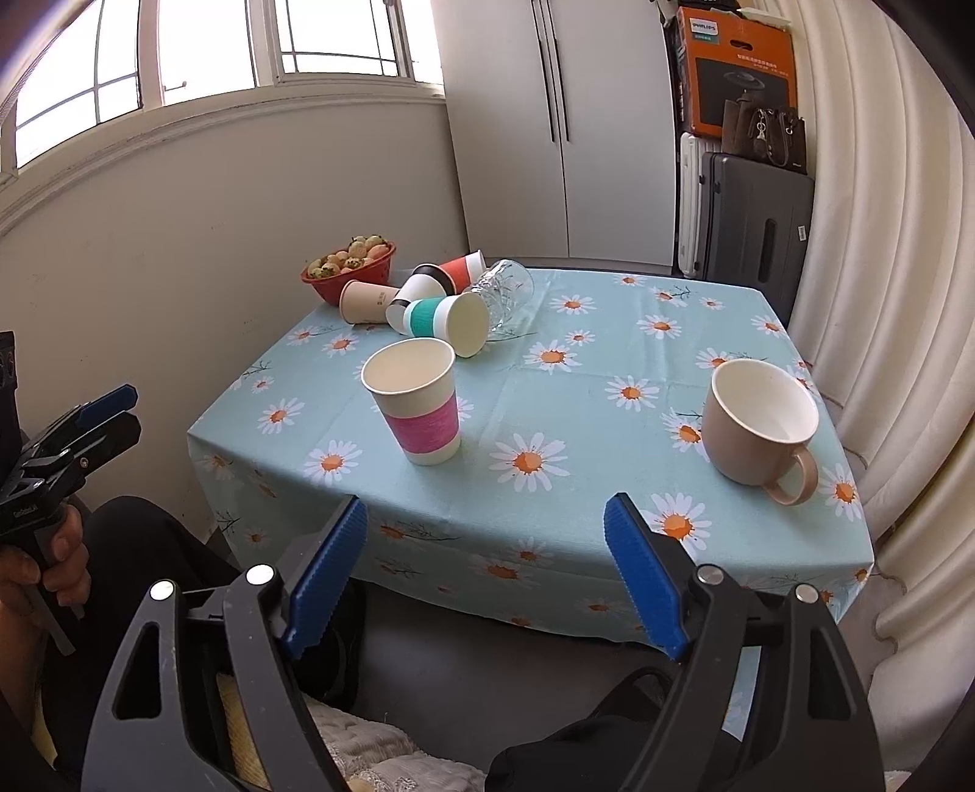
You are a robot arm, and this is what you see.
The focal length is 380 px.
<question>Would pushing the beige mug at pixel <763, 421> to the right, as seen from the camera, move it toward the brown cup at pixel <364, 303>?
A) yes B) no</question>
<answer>B)</answer>
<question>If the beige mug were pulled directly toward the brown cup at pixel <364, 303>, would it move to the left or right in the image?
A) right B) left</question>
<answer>B)</answer>
